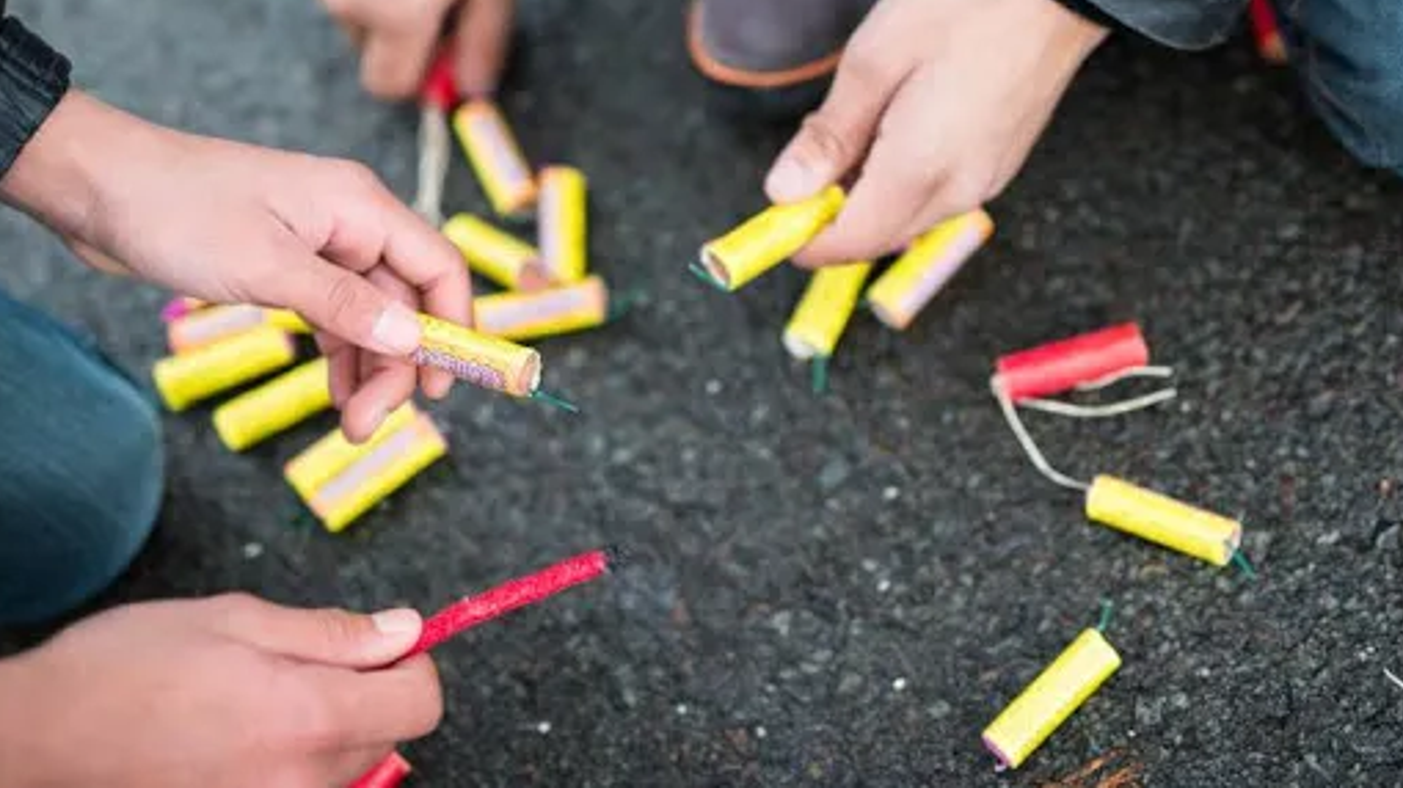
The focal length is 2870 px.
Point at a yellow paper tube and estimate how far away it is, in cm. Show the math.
Pixel: (1164, 519)
Edges: (1087, 491), (1238, 546)
Span in pixels = sqrt((1238 - 1087)**2 + (546 - 491)**2) = 161 px
Actual span ~ 5.9 cm
Distance from the camera = focal length * actual span / span in pixels = 2870 * 5.9 / 161 = 105.2 cm
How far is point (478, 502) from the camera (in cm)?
110.5
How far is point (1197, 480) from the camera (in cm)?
107.8
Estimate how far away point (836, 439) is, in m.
1.107
